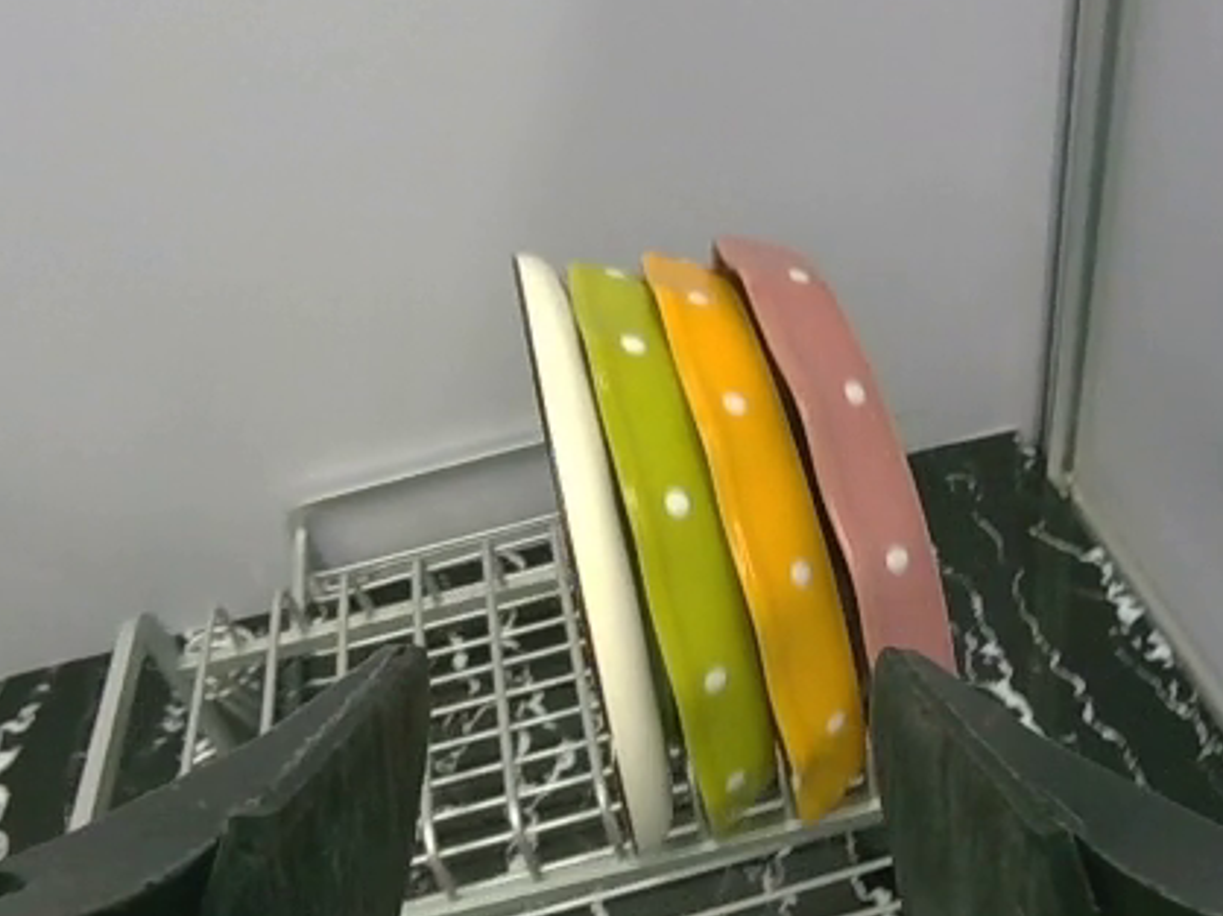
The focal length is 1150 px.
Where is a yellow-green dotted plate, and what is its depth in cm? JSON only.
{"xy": [686, 566], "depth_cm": 30.1}
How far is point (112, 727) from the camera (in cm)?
41.7
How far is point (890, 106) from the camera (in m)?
0.645
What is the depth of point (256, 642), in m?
0.775
